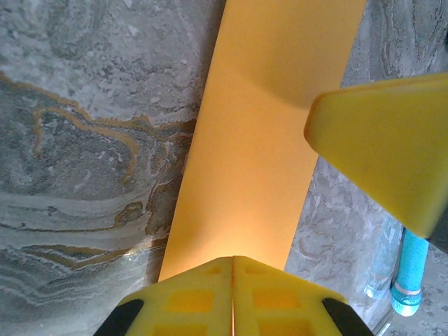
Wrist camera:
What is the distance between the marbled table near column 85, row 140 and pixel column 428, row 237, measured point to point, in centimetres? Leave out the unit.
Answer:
8.7
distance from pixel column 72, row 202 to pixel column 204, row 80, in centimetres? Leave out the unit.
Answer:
5.5
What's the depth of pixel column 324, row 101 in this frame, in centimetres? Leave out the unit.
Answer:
7.6
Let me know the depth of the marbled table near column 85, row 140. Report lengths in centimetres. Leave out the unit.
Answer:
7.2
